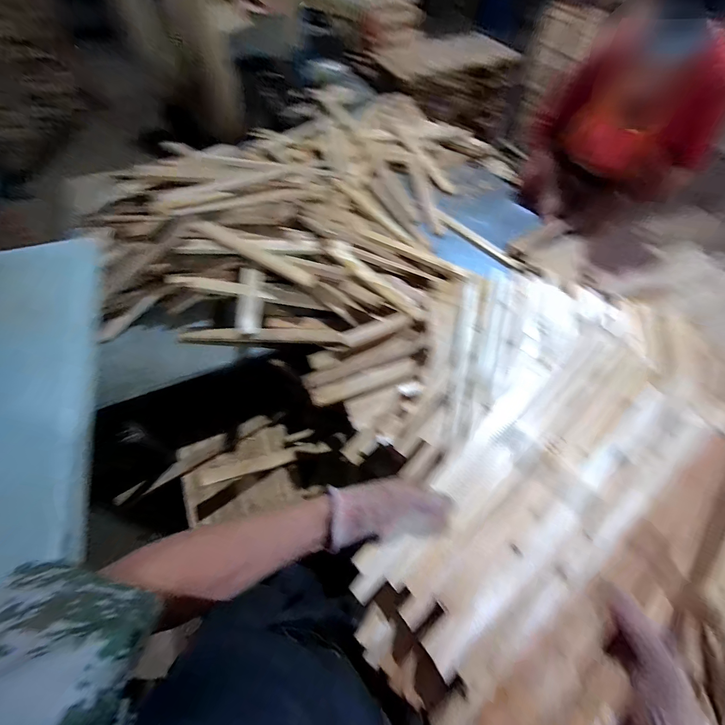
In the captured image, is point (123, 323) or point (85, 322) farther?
point (123, 323)

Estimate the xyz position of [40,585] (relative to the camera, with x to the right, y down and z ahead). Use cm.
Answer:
(-24.7, 17.1, 25.5)

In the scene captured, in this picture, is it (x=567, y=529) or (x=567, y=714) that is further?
(x=567, y=529)

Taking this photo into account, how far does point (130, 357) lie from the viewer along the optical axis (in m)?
0.901

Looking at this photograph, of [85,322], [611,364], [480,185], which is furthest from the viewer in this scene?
[480,185]

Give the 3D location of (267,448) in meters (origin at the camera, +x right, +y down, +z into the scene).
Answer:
(-0.292, 0.265, 1.025)

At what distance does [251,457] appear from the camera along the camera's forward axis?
1016mm

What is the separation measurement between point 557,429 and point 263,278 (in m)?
0.827

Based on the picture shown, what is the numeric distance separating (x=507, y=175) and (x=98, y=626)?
6.493ft

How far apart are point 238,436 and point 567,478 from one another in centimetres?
89.1

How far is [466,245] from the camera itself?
4.186 feet

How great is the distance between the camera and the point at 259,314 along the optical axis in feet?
2.988

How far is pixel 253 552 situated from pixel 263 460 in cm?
66.8

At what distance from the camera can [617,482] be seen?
16.15 inches

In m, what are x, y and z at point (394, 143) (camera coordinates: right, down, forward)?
(0.145, -1.004, 1.519)

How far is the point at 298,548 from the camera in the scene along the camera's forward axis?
1.198ft

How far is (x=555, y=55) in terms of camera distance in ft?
5.848

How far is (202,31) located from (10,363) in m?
1.603

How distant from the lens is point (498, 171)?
1.602 meters

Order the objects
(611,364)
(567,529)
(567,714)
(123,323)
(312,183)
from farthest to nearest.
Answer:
1. (312,183)
2. (123,323)
3. (611,364)
4. (567,529)
5. (567,714)

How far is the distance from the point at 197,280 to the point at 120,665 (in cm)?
85.8

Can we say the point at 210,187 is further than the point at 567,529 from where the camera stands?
Yes

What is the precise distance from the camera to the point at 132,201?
1.095 m
